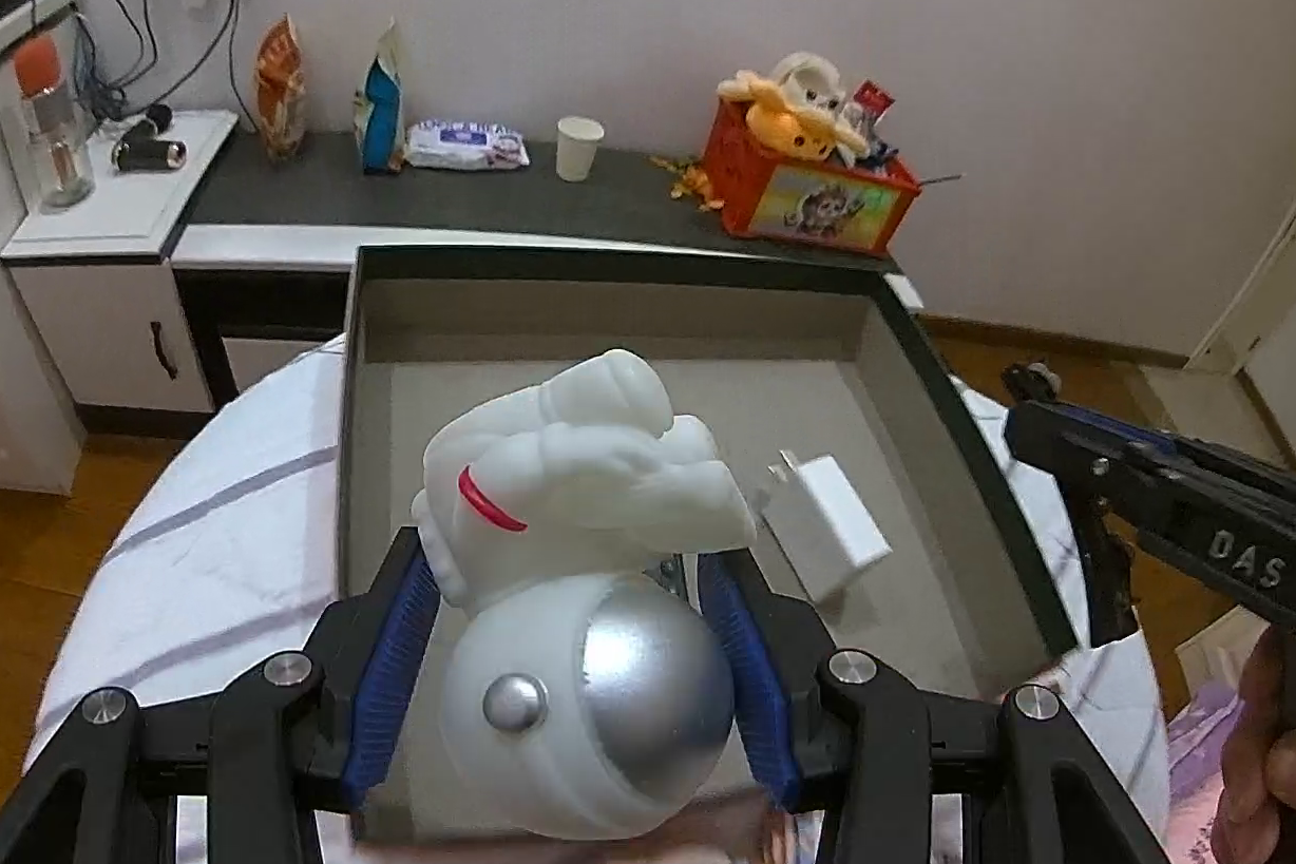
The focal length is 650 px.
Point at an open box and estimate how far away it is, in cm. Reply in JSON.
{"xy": [622, 257], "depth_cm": 30.5}
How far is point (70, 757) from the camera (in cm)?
5.0
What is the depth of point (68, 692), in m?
0.174
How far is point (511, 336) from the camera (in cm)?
31.8
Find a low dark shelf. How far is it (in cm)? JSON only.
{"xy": [474, 199], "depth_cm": 95.0}
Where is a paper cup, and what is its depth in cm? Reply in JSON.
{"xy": [579, 147], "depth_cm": 98.7}
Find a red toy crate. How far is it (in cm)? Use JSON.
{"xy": [812, 189], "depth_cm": 95.4}
